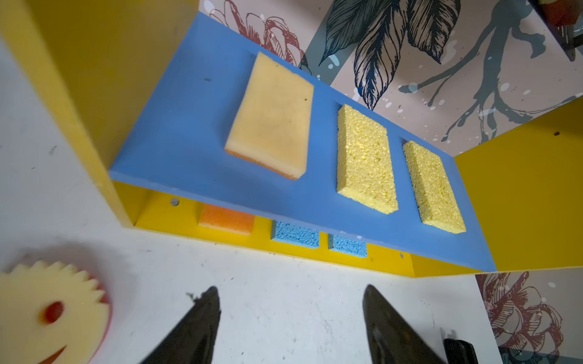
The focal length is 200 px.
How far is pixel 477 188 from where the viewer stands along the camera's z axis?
363mm

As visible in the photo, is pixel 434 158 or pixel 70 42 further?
pixel 434 158

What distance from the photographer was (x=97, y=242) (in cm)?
22.2

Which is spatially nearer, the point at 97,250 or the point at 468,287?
the point at 97,250

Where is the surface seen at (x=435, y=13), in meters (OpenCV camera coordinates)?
(0.254, -0.267, 0.356)

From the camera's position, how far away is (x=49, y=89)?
7.7 centimetres

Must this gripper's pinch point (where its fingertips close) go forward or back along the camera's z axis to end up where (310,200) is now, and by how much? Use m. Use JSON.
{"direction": "forward", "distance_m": 0.104}

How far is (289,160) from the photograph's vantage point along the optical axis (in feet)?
0.590

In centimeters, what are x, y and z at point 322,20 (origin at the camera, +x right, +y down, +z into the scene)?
(6.0, -27.1, 37.6)

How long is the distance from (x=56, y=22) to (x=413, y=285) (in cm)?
54.7

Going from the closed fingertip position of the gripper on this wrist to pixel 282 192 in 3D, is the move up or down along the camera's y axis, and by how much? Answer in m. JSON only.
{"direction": "up", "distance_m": 0.038}

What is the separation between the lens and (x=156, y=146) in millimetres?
150

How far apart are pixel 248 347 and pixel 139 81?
28.0 cm

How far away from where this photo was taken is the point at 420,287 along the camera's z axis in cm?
42.8

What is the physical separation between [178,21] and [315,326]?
373 millimetres

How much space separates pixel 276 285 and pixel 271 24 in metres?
0.427

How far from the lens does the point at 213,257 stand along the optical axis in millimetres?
269

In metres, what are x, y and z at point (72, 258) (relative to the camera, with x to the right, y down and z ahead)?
(-0.222, 0.078, 0.208)

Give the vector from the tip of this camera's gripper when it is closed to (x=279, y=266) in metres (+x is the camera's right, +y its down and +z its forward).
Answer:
(-0.015, 0.073, 0.212)

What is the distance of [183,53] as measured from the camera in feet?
0.644

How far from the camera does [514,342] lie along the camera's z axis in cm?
50.0

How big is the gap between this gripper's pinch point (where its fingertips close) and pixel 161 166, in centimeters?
12.0

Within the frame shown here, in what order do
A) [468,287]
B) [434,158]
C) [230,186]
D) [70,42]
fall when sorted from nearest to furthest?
[70,42], [230,186], [434,158], [468,287]

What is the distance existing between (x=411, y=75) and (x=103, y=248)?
0.588 m

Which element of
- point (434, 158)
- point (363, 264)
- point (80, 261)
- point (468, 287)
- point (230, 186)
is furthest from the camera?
point (468, 287)

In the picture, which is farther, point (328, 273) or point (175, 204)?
point (328, 273)

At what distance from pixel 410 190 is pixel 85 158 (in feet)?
1.095
